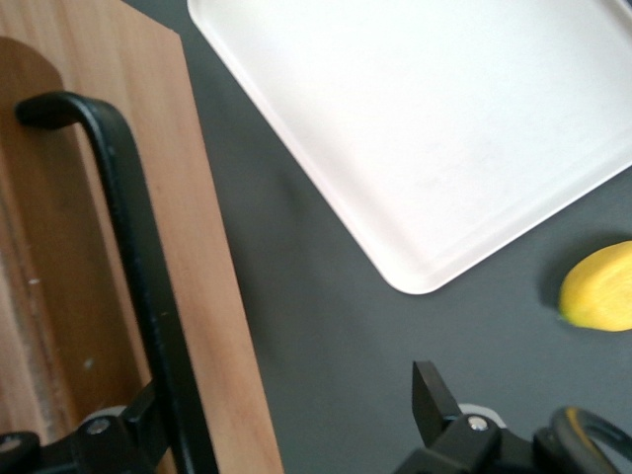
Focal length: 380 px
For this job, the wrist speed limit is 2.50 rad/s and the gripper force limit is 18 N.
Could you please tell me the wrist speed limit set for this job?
2.50 rad/s
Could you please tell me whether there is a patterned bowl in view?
No, there is no patterned bowl in view.
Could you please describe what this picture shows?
A wooden panel with a black bar handle stands beside a dark grey surface holding a white tray and a yellow object, with black gripper parts along the bottom edge.
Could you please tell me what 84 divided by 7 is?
84 divided by 7 is 12.
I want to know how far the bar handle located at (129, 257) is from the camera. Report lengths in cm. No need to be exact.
The bar handle located at (129, 257) appears at a camera distance of 11 cm.
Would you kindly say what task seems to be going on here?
The gripper seems to be reaching for the handle, perhaps to open or close the wooden panel.
